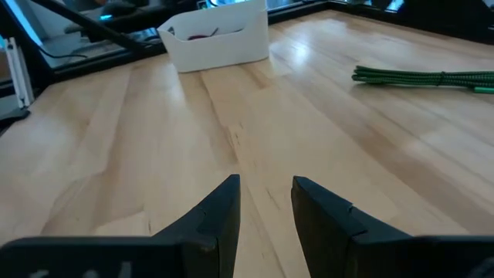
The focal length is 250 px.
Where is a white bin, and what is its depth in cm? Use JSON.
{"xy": [235, 46], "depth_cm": 42.8}
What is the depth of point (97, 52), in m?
0.657
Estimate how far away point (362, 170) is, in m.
0.210
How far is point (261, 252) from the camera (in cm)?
16.8
